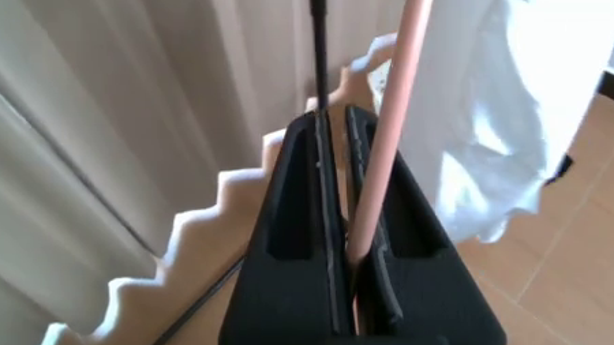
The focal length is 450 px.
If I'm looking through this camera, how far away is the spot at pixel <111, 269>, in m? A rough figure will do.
1.16 metres
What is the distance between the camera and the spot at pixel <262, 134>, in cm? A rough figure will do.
137 centimetres
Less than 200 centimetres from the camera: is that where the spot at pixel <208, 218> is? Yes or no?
yes
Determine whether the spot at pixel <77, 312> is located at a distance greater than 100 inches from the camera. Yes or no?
no
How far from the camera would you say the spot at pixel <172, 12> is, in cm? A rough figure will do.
85 centimetres
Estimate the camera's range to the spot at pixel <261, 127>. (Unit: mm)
1341 millimetres
